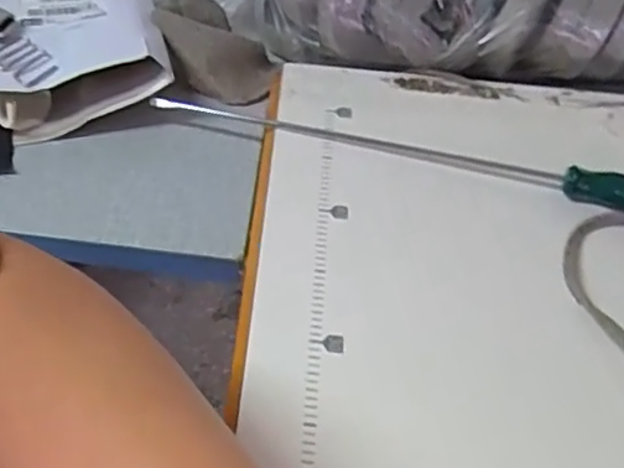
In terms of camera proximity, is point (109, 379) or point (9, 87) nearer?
point (109, 379)

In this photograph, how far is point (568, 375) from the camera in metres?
0.418

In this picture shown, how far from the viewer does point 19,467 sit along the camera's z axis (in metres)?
0.243

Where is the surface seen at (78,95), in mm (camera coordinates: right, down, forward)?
(-173, -102, 513)

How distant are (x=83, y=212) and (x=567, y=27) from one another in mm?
394

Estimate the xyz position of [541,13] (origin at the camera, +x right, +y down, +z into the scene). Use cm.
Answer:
(17.4, -16.8, 56.0)

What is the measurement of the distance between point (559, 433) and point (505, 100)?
263 mm

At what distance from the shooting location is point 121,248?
460mm

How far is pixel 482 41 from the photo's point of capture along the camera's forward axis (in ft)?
1.835

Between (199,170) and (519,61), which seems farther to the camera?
(519,61)

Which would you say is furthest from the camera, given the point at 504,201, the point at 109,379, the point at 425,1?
the point at 425,1

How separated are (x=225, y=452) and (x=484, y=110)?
0.389m

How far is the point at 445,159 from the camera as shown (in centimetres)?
49.8

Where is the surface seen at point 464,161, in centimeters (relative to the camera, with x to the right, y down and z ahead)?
(10.4, -5.0, 49.8)

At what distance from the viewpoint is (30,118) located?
50.8cm

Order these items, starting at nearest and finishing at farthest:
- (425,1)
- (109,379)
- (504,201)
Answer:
1. (109,379)
2. (504,201)
3. (425,1)

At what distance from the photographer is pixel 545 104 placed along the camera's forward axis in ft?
1.838

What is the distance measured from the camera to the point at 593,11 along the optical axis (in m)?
0.560

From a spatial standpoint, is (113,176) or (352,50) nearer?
(113,176)

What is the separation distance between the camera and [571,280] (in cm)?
45.0

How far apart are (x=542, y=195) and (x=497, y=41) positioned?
0.143m

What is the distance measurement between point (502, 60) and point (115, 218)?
0.327 meters

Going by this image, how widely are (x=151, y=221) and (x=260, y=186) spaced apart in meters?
0.078
